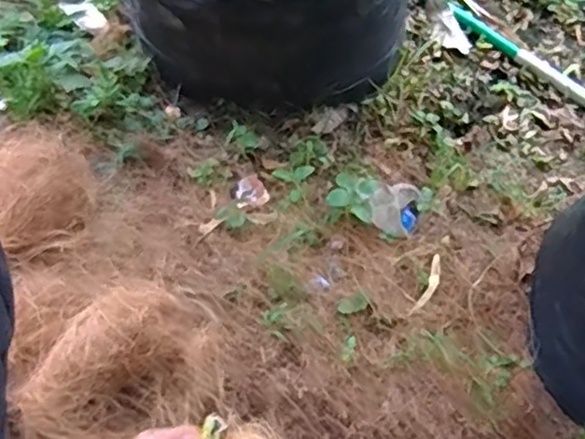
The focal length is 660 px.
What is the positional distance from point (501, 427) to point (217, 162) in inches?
17.33

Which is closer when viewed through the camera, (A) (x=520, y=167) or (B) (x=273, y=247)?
(B) (x=273, y=247)

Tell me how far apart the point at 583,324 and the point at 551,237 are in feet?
0.482

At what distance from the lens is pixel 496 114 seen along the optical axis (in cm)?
93.7

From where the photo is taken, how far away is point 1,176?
0.693m

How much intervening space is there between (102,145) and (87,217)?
0.138 metres

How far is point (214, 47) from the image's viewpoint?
78.1cm

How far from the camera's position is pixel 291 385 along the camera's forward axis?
27.51 inches

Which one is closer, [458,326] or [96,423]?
[96,423]

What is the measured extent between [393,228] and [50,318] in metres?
0.386

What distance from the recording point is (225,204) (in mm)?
805

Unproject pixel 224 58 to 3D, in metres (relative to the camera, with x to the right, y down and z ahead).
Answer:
(-0.084, -0.198, 0.792)

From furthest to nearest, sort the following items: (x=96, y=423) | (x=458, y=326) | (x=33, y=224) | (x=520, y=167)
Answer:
(x=520, y=167) > (x=458, y=326) > (x=33, y=224) > (x=96, y=423)

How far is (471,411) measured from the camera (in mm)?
708

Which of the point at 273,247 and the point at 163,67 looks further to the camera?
the point at 163,67

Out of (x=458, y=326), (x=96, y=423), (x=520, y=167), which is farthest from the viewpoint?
(x=520, y=167)

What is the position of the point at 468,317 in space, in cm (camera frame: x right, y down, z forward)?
(19.9, 10.9, 76.0)

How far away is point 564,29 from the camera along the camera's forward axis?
41.26 inches

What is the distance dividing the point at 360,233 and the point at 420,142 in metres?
0.184

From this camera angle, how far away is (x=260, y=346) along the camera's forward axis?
71.1 centimetres

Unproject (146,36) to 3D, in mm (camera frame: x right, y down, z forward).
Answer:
(-198, -249, 877)

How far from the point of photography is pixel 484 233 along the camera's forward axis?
817 mm

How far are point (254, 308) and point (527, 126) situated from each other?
1.599 ft
